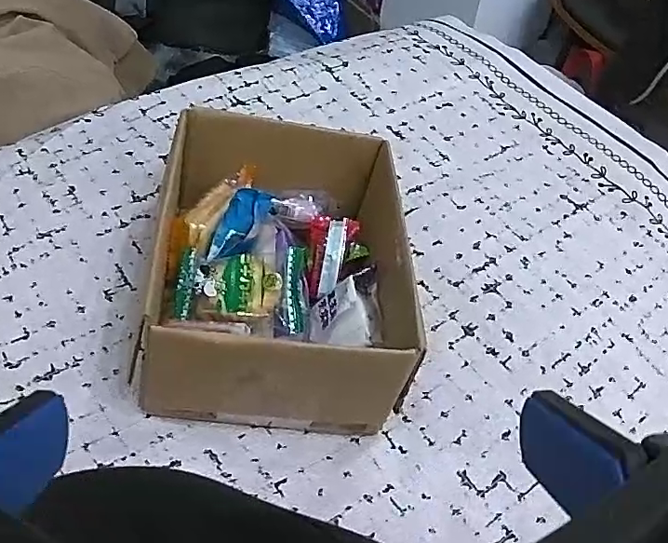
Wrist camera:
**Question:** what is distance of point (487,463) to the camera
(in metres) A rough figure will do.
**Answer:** 0.44 m

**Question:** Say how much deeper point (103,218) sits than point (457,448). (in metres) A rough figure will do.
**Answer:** 0.08 m

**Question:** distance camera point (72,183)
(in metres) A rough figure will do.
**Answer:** 0.55 m

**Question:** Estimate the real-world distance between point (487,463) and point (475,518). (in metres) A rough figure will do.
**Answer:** 0.04 m

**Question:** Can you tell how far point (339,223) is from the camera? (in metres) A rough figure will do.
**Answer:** 0.49 m

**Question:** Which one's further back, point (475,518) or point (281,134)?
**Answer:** Point (281,134)

